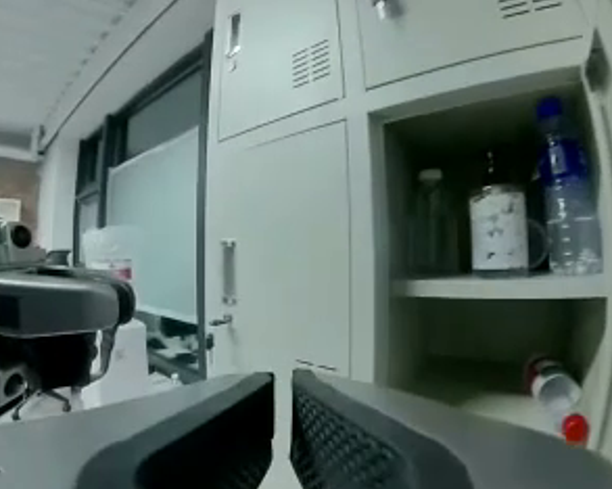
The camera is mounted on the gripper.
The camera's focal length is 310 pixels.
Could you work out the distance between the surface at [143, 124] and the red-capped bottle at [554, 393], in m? roughly 3.036 m
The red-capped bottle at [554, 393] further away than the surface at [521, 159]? no
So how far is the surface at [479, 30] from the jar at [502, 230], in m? roughly 0.233 m
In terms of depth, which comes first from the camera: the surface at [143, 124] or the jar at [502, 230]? the jar at [502, 230]
